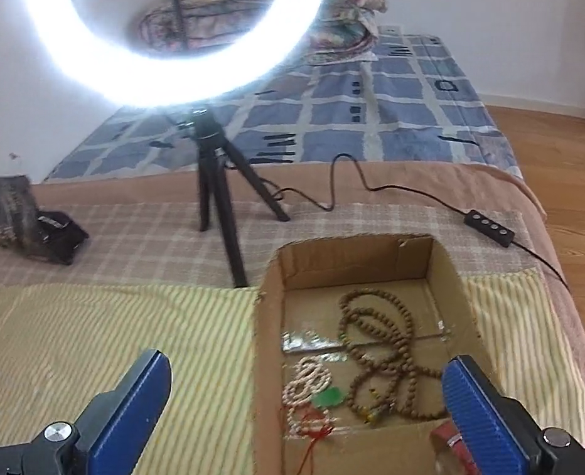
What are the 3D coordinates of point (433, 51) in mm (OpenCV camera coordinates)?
(471, -632, 1138)

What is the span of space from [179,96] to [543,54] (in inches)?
64.98

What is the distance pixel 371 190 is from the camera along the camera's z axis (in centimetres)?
53.9

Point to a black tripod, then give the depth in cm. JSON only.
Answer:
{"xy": [218, 201], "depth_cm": 40.5}

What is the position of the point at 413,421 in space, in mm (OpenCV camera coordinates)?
(101, 153, 285)

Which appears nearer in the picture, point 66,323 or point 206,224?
point 66,323

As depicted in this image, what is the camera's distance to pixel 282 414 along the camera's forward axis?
303 mm

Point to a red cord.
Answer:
[318, 432]

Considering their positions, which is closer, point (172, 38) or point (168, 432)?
point (168, 432)

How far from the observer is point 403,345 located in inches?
13.04

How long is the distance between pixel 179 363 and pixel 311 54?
3.213ft

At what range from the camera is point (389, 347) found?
0.341 meters

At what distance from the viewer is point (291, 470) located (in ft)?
0.875

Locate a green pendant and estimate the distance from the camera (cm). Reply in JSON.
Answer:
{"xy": [328, 397], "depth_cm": 31.0}

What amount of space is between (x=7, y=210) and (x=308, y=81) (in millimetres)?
779

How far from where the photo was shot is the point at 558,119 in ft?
4.507

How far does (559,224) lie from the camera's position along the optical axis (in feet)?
2.946

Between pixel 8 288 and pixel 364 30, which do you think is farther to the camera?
pixel 364 30

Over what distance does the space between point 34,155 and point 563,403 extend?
104.6 centimetres

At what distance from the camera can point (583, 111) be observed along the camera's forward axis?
53.94 inches
